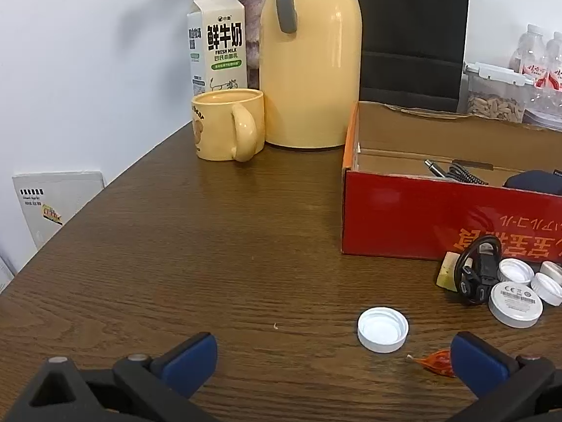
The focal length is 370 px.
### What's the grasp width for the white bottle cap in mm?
roughly 31mm

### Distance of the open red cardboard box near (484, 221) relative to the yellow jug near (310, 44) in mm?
Approximately 307mm.

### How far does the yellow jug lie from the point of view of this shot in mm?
Roughly 404mm from the viewpoint.

